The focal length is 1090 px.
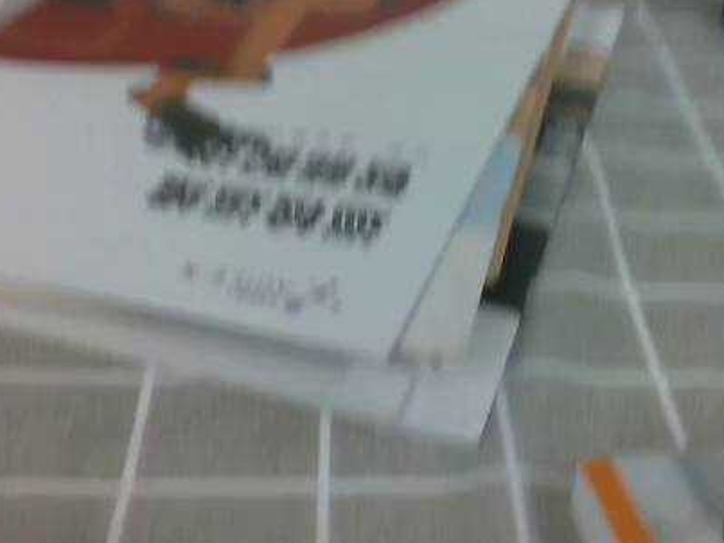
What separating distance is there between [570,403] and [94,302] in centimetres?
14.0

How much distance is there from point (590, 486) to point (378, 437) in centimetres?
6.1

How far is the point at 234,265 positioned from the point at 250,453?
63 mm

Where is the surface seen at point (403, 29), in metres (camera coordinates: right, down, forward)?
(0.017, -0.101, 0.449)

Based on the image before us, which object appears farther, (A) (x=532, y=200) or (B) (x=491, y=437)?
(A) (x=532, y=200)

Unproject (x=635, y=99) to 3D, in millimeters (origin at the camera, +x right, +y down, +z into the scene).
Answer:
(112, -70, 439)

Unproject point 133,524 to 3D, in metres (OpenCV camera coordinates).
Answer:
(-0.055, 0.061, 0.270)

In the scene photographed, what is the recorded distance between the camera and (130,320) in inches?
12.64

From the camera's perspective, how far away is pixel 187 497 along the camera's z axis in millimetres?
277

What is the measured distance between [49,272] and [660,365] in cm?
18.2

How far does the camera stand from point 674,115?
16.91 inches

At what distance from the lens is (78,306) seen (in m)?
0.32

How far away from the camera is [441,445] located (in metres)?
0.29

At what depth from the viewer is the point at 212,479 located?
0.28 meters

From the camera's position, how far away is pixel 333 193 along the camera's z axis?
0.35 m

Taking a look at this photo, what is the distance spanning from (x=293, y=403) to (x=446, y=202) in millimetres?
87

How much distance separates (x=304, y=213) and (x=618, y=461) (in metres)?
0.13

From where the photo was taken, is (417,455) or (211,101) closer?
(417,455)

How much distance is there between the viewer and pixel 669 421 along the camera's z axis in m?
0.30

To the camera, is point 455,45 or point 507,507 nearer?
point 507,507

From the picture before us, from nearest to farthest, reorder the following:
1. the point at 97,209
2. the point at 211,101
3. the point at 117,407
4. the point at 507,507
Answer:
1. the point at 507,507
2. the point at 117,407
3. the point at 97,209
4. the point at 211,101

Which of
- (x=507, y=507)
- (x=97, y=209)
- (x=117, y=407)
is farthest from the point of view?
(x=97, y=209)

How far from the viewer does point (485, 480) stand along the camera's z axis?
0.28 m
